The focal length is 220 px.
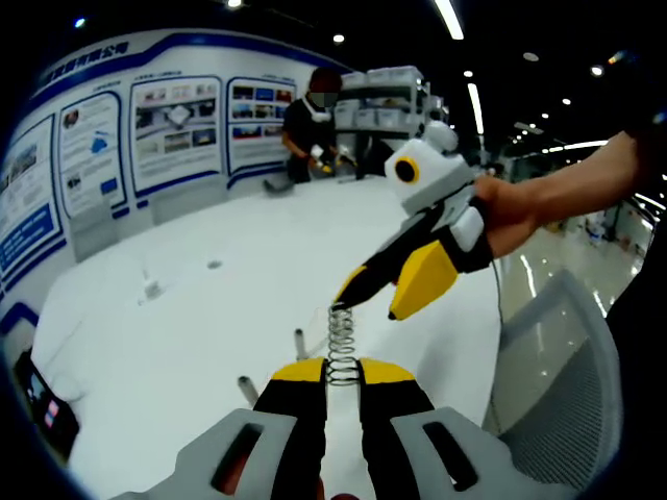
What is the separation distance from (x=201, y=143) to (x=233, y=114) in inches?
18.08

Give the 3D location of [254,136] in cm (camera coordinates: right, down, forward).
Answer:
(-90.1, -129.7, 206.5)

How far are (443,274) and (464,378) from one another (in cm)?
20.4

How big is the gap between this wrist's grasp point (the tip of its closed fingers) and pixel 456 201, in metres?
0.143

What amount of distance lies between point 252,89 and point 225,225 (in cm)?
203.7

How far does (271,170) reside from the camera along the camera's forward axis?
7.973 feet

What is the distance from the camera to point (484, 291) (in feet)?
1.308

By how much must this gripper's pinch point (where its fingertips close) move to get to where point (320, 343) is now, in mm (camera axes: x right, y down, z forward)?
(-27, 67, 183)

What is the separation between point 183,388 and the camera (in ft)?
0.656

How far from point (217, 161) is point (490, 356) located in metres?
2.403

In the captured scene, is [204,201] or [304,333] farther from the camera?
[204,201]

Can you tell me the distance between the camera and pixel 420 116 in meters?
2.348

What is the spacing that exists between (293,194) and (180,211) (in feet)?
1.937

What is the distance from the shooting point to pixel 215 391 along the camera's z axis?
20.9 centimetres

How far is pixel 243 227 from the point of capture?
0.691 meters

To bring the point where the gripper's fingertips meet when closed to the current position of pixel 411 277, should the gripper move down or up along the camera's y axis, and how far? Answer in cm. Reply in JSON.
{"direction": "up", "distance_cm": 4.5}

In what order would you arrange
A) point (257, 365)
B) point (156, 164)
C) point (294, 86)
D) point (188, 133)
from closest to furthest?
point (257, 365) < point (156, 164) < point (188, 133) < point (294, 86)

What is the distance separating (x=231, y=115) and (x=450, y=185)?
7.801 feet

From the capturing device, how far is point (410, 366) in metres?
0.259

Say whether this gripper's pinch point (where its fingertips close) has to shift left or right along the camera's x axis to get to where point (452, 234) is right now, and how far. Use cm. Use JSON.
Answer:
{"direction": "right", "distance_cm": 7.5}

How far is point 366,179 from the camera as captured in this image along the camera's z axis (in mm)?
1591

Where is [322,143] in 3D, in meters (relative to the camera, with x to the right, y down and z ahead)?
(-0.100, -0.777, 1.398)

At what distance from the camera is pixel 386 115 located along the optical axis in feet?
6.918

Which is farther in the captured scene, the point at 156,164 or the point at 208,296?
the point at 156,164

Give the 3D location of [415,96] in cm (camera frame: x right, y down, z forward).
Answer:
(78.0, -158.3, 168.9)

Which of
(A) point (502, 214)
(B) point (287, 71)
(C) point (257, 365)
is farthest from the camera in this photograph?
(B) point (287, 71)
